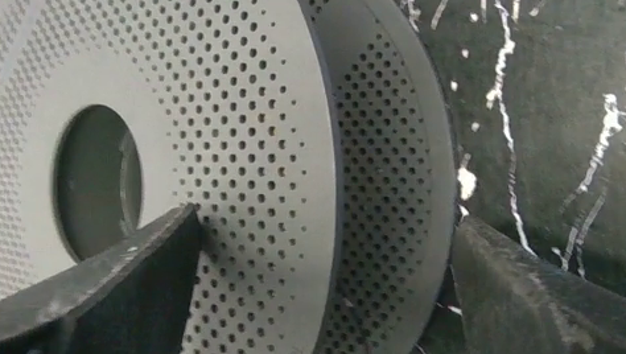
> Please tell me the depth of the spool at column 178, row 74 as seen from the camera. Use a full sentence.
The spool at column 178, row 74 is at a depth of 15.7 cm.
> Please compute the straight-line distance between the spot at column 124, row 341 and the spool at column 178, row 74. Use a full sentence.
Between the spot at column 124, row 341 and the spool at column 178, row 74, the distance is 7.8 cm.
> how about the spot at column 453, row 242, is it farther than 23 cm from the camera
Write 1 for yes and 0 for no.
0
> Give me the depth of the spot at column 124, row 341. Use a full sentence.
The camera is separated from the spot at column 124, row 341 by 10.6 cm.
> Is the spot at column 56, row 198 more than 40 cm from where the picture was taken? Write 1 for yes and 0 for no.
0
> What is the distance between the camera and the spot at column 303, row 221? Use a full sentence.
The distance from the camera to the spot at column 303, row 221 is 12.8 cm.
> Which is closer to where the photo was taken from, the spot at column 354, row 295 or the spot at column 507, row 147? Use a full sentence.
Out of the spot at column 354, row 295 and the spot at column 507, row 147, closest to the camera is the spot at column 507, row 147.
